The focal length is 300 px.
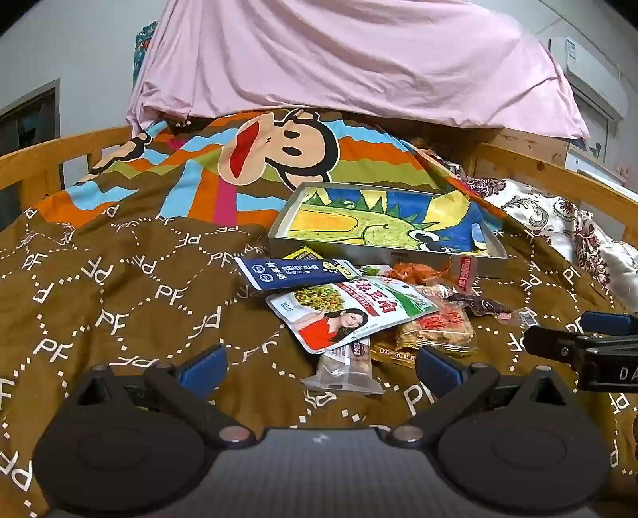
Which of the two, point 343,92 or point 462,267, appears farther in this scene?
point 343,92

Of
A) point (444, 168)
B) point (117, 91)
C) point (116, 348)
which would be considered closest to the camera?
point (116, 348)

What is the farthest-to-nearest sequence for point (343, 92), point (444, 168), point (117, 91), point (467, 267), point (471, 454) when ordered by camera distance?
point (117, 91)
point (343, 92)
point (444, 168)
point (467, 267)
point (471, 454)

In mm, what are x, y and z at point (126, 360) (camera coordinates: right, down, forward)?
(-147, 63, 180)

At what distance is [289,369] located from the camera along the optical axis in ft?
0.660

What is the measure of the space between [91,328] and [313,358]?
0.188 m

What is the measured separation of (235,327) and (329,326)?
82 mm

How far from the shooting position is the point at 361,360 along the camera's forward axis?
21.1 centimetres

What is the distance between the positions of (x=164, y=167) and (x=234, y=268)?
343 millimetres

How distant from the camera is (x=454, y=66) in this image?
644 mm

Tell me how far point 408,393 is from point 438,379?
0.117 meters

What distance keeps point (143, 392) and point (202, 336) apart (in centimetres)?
15.6

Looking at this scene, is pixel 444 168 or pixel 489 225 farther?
pixel 444 168

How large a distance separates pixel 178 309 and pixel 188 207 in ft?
0.773

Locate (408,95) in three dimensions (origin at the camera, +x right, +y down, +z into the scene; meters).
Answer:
(0.251, -0.529, 0.721)

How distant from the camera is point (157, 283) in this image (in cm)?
27.5

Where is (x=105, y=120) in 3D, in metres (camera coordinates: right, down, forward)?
(-0.940, -0.677, 0.893)

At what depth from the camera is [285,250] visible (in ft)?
1.318

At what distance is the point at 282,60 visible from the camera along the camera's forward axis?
74.9 cm

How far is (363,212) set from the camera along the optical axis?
55.0 cm

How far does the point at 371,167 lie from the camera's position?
64.8 cm

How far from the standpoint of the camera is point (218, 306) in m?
0.252

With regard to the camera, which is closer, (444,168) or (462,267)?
(462,267)
